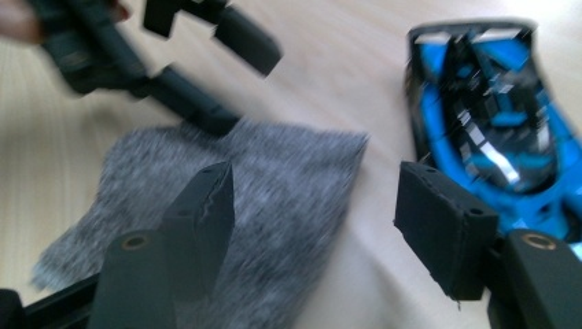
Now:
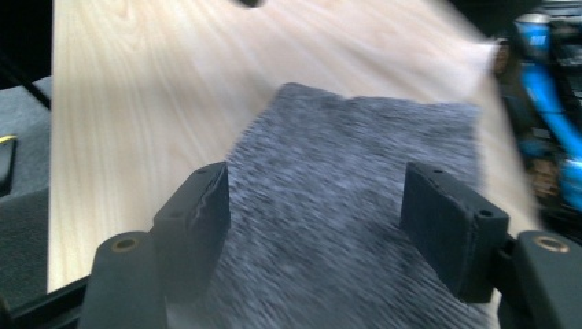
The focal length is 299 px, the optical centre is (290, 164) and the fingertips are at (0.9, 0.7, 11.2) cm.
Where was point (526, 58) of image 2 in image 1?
[424, 80]
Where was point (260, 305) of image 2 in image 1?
out of view
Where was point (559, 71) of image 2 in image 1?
[448, 97]
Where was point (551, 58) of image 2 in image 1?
[443, 81]
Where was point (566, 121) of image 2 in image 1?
[449, 148]
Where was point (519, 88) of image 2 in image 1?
[417, 112]
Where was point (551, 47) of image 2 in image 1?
[444, 70]
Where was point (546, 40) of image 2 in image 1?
[442, 62]
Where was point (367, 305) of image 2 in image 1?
out of view
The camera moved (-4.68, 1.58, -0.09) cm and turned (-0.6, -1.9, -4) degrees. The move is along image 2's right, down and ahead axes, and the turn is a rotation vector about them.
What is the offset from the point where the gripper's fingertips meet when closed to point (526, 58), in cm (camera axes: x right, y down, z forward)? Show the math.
In image 1: (424, 80)
Lens distortion: small
Without the rotation = (424, 80) rotated by (0.6, 1.9, 4) degrees = (442, 85)
Disparity in x = 442 − 526 = -84 px
Pixels from centre = 442 − 290 = 152 px
Depth = (focal length × move right − pixels from centre × move ahead) ÷ disparity = (299 × (-4.68) − 152 × (-0.09)) ÷ (-84) = (-1399.32 − (-13.68)) ÷ (-84) = -1385.64 ÷ (-84) = 16.5 cm
Right of the camera ≈ 13.2 cm
Down from the camera ≈ -5.9 cm
Offset = (right, down, depth) − fingertips = (13.2, -5.9, 16.5) − (0.9, 0.7, 11.2) = (12.3, -6.6, 5.3) cm
Between the fingers? no
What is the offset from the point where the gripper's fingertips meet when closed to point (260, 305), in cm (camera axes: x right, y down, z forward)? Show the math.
In image 1: out of view, so can't triangulate
Estimated depth ≈ 10.0 cm
Right of the camera = (x − centre x) × depth ÷ focal length = (260 − 290) × 10.0 ÷ 299 = -1.0 cm
Down from the camera = (y − centre y) × depth ÷ focal length = (305 − 164) × 10.0 ÷ 299 = 4.7 cm
Offset = (right, down, depth) − fingertips = (-1.0, 4.7, 10.0) − (0.9, 0.7, 11.2) = (-1.9, 4.0, -1.2) cm
Between the fingers? no
